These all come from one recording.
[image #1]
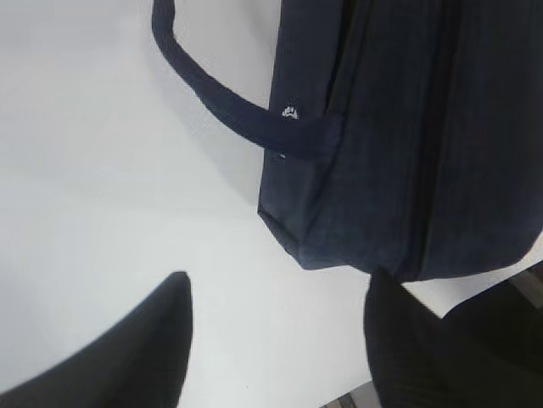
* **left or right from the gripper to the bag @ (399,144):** Right
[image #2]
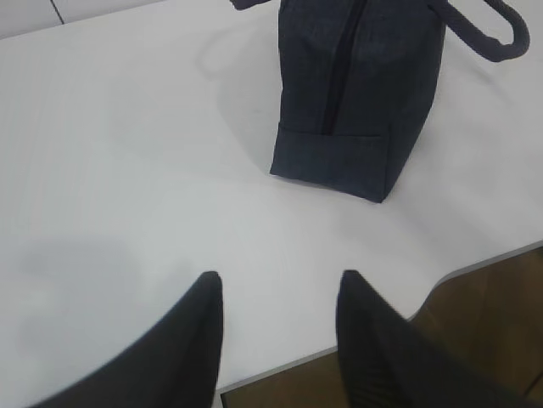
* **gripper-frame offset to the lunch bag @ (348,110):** Right by 63 mm; up by 8 mm; forward by 263 mm
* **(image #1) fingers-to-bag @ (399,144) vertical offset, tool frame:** Up by 26 mm
